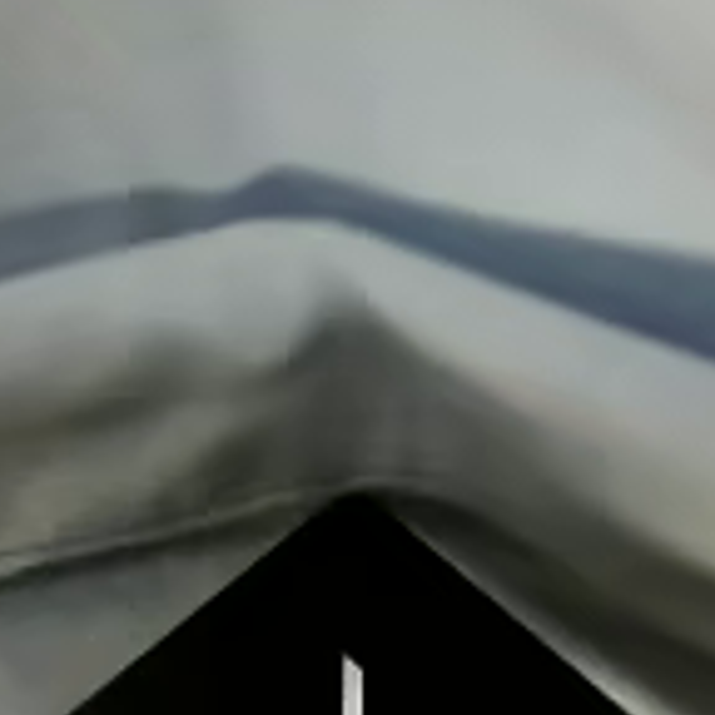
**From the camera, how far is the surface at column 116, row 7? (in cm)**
16.1

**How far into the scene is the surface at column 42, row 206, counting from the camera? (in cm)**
16.7

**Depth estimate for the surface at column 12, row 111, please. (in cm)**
15.9

